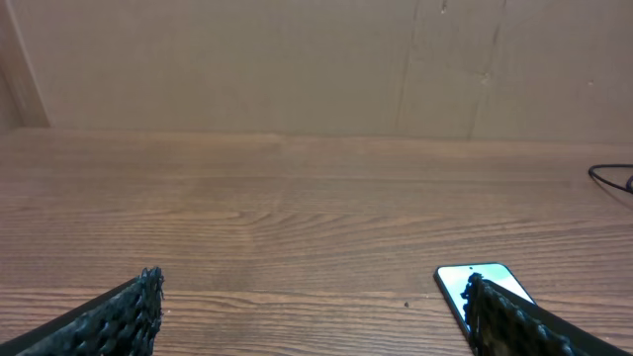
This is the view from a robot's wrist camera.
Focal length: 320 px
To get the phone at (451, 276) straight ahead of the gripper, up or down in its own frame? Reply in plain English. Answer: To aim directly at the phone at (451, 276), the end effector must shift, in its own frame, down.
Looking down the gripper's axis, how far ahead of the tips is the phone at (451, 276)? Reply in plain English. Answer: The along-axis distance from the fingertips to the phone at (451, 276) works out to 6.6 inches.
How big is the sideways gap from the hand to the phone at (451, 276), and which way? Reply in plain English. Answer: The horizontal offset in the image from the tool tip to the phone at (451, 276) is 5.2 inches to the right.
